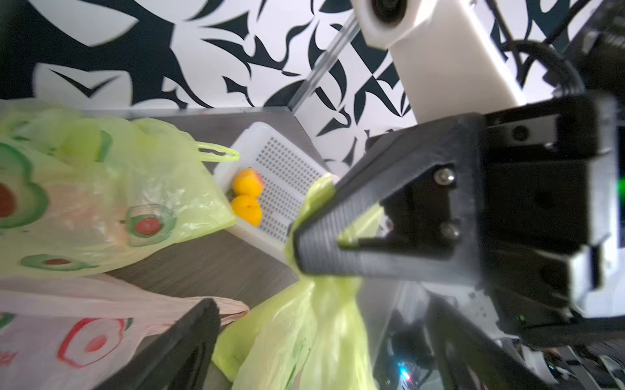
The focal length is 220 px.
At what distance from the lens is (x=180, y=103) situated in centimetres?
53.2

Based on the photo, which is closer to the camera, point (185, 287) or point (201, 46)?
point (185, 287)

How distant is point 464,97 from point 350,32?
0.73 metres

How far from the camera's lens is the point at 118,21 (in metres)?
0.34

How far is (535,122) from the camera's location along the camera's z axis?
0.256 ft

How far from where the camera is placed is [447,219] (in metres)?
0.09

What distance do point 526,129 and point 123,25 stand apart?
0.52m

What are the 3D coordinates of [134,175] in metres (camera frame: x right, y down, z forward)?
(-0.183, -0.011, 0.218)

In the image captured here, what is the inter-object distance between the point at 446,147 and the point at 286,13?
0.60 meters

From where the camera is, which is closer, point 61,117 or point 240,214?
point 61,117

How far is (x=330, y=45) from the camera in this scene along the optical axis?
734 mm

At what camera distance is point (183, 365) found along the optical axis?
3.05 inches

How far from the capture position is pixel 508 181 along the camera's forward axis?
8.6 centimetres

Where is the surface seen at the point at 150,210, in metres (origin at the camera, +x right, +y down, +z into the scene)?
(-0.171, 0.022, 0.221)

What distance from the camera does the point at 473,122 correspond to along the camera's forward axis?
80 millimetres

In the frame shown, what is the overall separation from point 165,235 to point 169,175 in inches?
2.44

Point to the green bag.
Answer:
[304,338]

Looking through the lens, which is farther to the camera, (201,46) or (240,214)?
(201,46)
